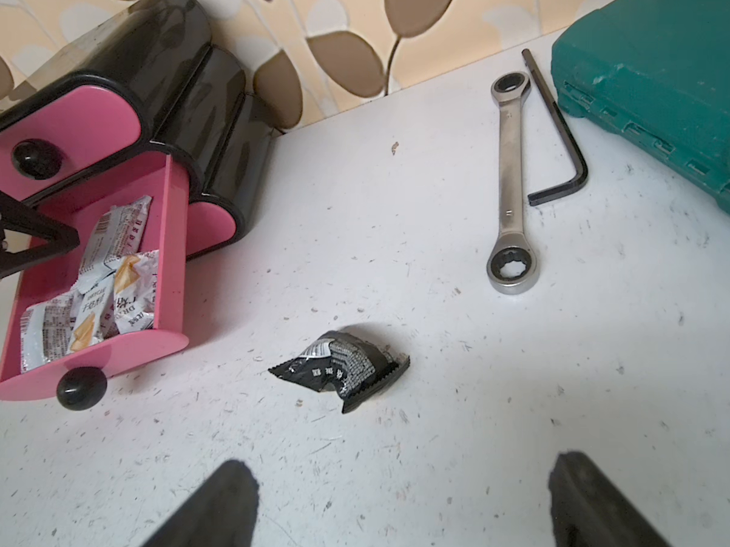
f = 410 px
[request] What's the camera depth reading for the surface at x=368, y=459? Measure in centimetres.
[reply] Somewhere near 24.6cm.
[request] What's the camera depth reading for the surface at x=349, y=156? Measure in centimetres.
[reply] Somewhere near 44.9cm.
[request] What's the camera depth reading for the surface at x=91, y=514? Measure in centimetres.
[reply] Somewhere near 32.0cm.
[request] What's the camera depth reading for the surface at x=448, y=375? Measure in centimetres.
[reply] Somewhere near 25.1cm.
[request] What's the camera depth reading for the surface at x=406, y=74? Measure in centimetres.
[reply] Somewhere near 47.3cm.
[request] What's the camera depth reading for the surface at x=408, y=197? Measure in centimetres.
[reply] Somewhere near 36.5cm.
[request] Looking at this photo, what's the depth of the surface at x=133, y=307? Measure in centimetres.
[reply] 32.5cm, roughly.
